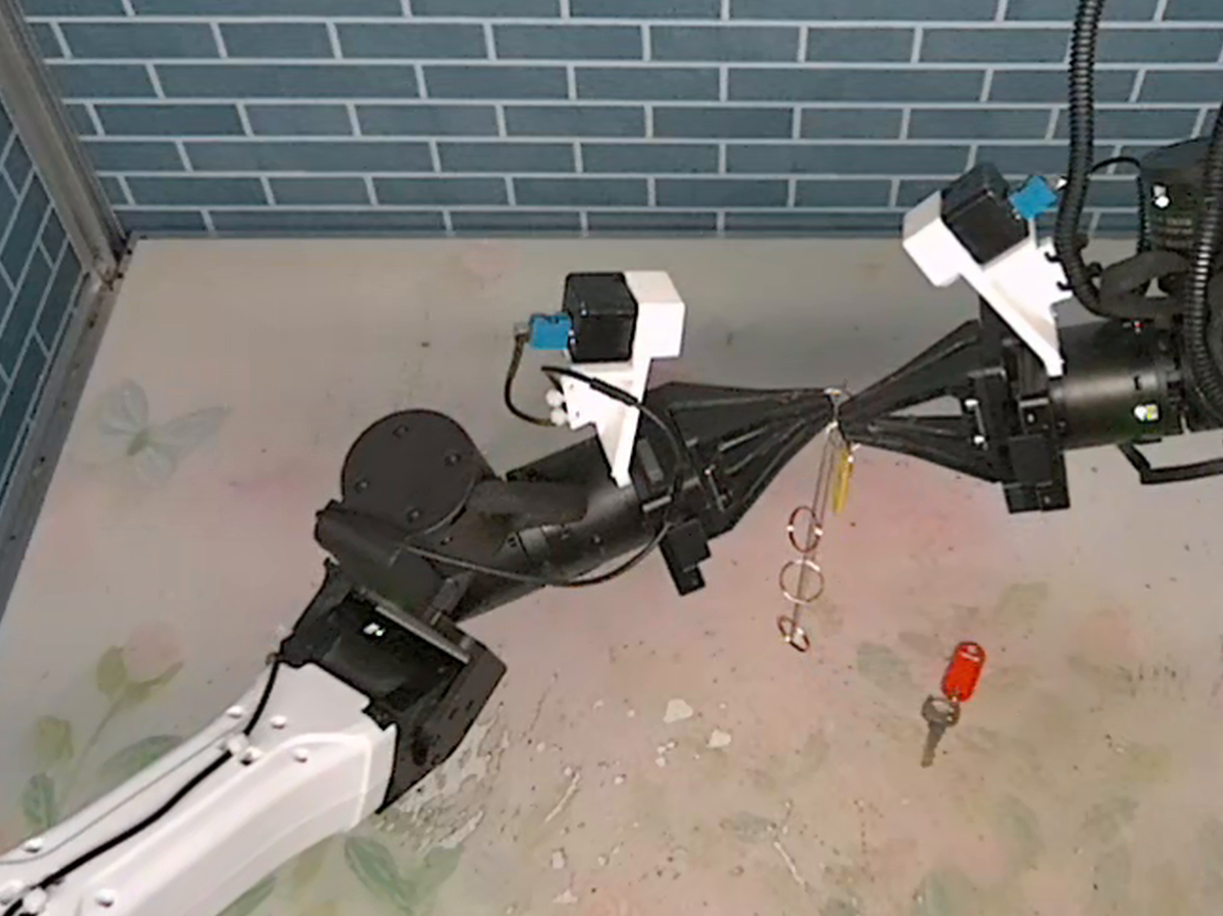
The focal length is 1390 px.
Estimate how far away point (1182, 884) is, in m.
0.880
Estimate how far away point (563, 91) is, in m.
1.150
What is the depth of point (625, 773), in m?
0.922
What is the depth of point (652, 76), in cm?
113.9
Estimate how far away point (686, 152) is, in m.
1.197
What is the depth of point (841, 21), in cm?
110.2
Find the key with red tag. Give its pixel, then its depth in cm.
(960, 678), 96.9 cm
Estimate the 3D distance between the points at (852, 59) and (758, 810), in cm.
58.6
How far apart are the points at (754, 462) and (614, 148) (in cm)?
58.4
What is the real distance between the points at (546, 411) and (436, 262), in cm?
65.3
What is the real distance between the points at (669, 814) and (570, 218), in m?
0.566
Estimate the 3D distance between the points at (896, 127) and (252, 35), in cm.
52.9
